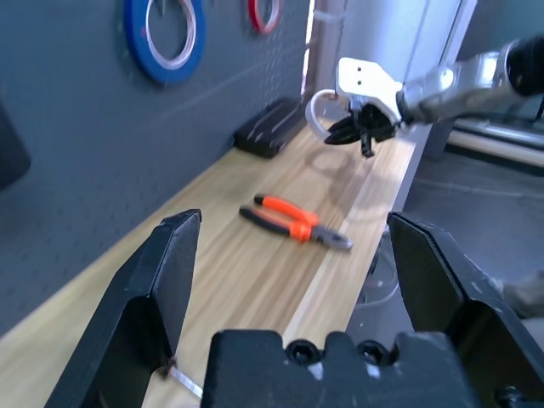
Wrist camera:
How far is the spot at pixel x=279, y=256 from me, looking through this camera? No need to be exact.
=> 41 cm.
How far are the spot at pixel x=305, y=303 and the spot at pixel x=372, y=19 from each other? No need to be exact.
=> 82 cm.
Judging from the image, how far is the spot at pixel x=296, y=125 from the spot at pixel x=478, y=201? No need to be exact.
=> 126 cm.
Is the spot at pixel x=296, y=125 nearer to the camera than the spot at pixel x=483, y=222, or the other way round?
=> The spot at pixel x=296, y=125.
Tell which is farther away: the spot at pixel x=478, y=201 or the spot at pixel x=305, y=303.
=> The spot at pixel x=478, y=201.
Please tell me the depth of the spot at pixel x=372, y=19 as seen from the camera. No need to be exact.
=> 88 cm.
What's the range from the camera to the spot at pixel x=19, y=144? No need to be exact.
=> 19 cm.
